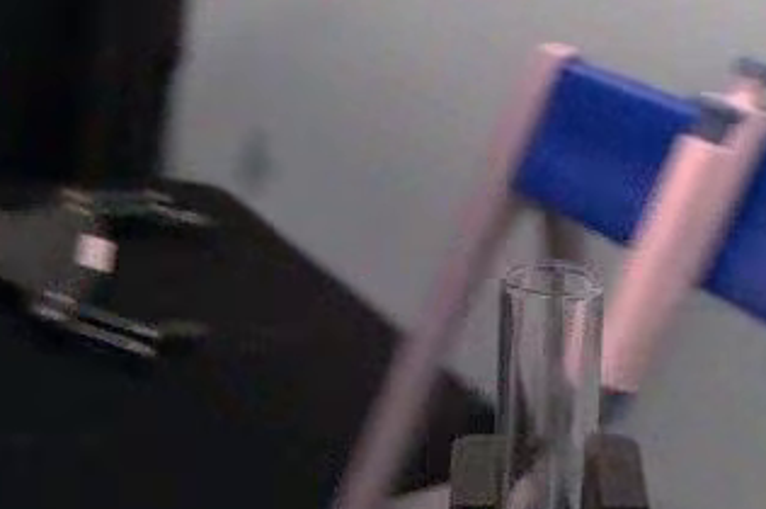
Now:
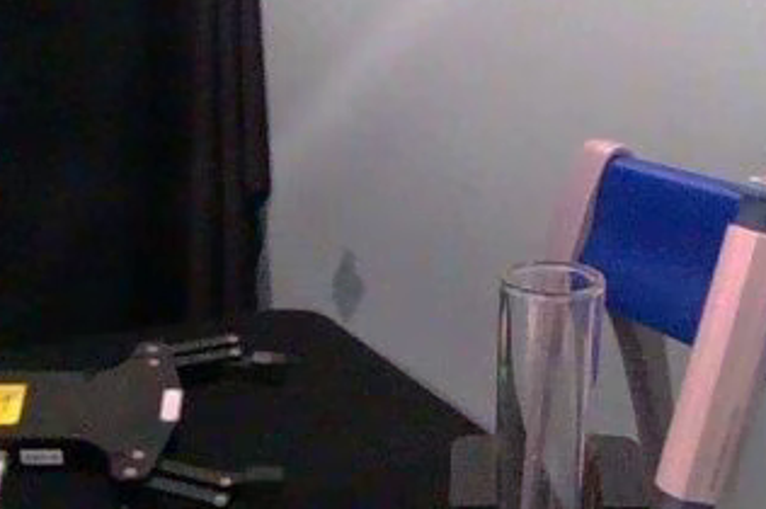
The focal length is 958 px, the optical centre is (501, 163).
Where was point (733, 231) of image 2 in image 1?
[682, 141]
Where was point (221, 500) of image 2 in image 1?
[148, 351]
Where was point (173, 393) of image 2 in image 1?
[103, 243]
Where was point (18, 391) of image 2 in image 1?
out of view
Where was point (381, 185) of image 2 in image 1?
[307, 66]
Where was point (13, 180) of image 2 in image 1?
out of view
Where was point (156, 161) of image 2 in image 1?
[67, 14]
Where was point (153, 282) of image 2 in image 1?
[53, 139]
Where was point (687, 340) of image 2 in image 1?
[623, 240]
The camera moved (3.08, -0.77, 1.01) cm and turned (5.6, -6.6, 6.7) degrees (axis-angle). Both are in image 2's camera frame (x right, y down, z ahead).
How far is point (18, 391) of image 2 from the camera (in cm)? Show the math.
In image 1: out of view, so can't triangulate
Depth by eye ≈ 45.0 cm
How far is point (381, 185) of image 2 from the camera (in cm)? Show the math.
In image 1: (307, 66)
Lens distortion: small
With the camera's turn undone = (307, 66) rotated by (-5.6, 6.6, -6.7) degrees = (416, 177)
Parallax in x = 416 - 381 = 35 px
Pixels from centre = 416 - 501 = -85 px
Depth = (focal length × move right - pixels from centre × move ahead) / parallax = (958 × 3.08 - (-85) × 1.01) / 35 = (2950.64 - (-85.85)) / 35 = 3036.49 / 35 = 86.8 cm
